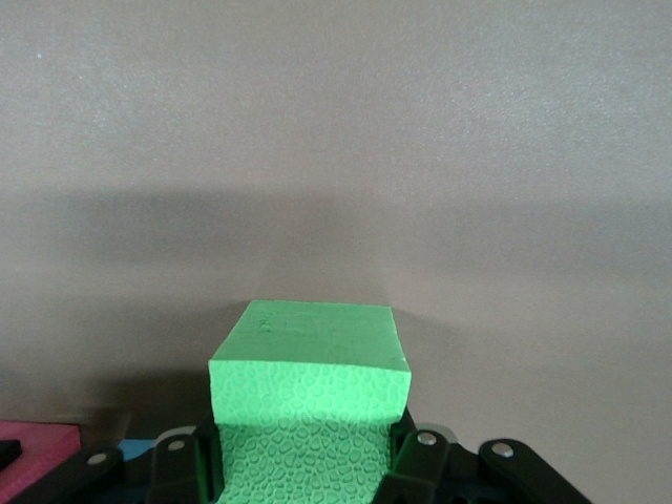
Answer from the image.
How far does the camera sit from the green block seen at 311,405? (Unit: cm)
roughly 12.0 centimetres

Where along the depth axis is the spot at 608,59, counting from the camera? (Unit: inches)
roughly 5.9 inches

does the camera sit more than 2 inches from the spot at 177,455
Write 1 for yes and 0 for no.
1

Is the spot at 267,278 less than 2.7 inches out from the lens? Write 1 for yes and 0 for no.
0

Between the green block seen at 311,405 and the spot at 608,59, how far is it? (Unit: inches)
roughly 6.4 inches

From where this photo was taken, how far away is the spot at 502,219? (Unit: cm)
roughly 16.5 centimetres

